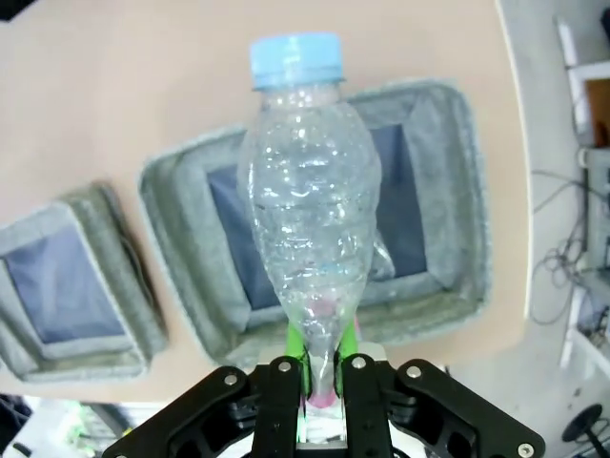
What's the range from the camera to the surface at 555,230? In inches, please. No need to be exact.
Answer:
The depth is 49 in.
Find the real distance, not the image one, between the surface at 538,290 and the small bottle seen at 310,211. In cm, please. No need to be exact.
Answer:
Estimated: 165 cm.
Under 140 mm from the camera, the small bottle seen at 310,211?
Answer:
Yes
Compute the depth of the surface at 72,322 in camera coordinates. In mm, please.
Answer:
I'd say 410 mm.
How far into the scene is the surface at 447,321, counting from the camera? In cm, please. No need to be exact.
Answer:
That's 31 cm.
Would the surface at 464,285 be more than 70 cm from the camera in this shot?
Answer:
No
